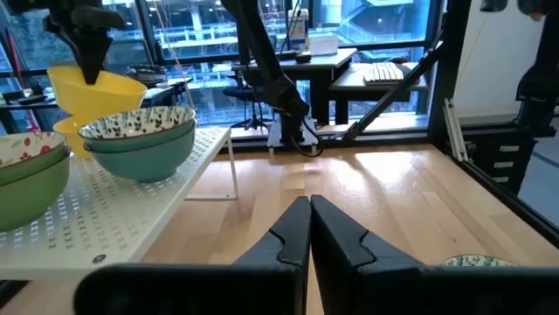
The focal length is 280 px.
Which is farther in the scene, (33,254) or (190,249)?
(190,249)

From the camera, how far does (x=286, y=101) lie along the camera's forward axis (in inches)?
26.05

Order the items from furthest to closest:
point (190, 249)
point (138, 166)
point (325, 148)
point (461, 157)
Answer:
point (325, 148), point (461, 157), point (190, 249), point (138, 166)

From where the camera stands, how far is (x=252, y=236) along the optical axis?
0.443 metres

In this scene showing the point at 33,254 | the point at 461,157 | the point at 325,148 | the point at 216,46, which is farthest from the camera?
the point at 216,46

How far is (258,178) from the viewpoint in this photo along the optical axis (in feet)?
2.016

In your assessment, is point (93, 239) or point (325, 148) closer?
point (93, 239)

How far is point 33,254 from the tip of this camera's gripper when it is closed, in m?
0.252

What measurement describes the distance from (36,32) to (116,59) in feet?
2.590

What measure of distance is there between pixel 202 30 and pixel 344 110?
7.820 ft

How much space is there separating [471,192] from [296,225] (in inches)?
21.70

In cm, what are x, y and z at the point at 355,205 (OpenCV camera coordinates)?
(12.9, 7.9, 50.0)

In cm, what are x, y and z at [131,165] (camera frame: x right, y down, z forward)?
(-15.4, 0.5, 28.8)

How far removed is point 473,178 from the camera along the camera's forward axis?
0.564 m

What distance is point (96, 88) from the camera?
42.7 cm

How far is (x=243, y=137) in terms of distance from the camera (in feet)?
2.645

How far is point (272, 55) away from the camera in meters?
0.577

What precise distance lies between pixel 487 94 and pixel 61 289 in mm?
3458

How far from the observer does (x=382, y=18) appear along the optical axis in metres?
2.998

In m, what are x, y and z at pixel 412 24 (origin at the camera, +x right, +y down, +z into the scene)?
(1.403, -1.465, 3.012)

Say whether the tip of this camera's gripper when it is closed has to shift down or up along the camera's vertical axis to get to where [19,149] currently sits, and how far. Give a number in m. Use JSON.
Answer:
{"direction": "up", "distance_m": 0.031}

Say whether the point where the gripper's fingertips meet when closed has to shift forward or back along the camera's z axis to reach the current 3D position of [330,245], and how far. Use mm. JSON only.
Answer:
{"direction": "back", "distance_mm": 34}

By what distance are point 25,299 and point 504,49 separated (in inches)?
137.03

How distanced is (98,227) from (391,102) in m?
0.636

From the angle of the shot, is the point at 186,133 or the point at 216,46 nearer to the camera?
the point at 186,133

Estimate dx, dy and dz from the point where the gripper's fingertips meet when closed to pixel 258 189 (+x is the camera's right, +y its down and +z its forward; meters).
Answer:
(-0.058, 0.039, 0.463)

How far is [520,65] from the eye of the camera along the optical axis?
2642mm
